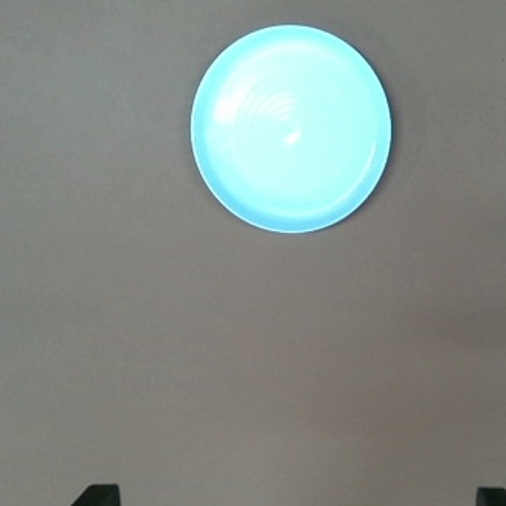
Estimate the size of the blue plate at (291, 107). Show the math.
Real size ≈ 18.5 cm
Edge pixels: (291, 25), (291, 232)
Apparent size = 232 - 25 = 207 px
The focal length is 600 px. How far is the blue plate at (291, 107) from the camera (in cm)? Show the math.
Distance from the camera = focal length * real size / apparent size = 600 * 18.5 / 207 = 53.6 cm
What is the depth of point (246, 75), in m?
0.548
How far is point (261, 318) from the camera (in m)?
0.612
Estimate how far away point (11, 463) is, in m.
0.666
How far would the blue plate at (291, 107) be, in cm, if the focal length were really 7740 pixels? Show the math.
Distance from the camera = focal length * real size / apparent size = 7740 * 18.5 / 207 = 691.7 cm
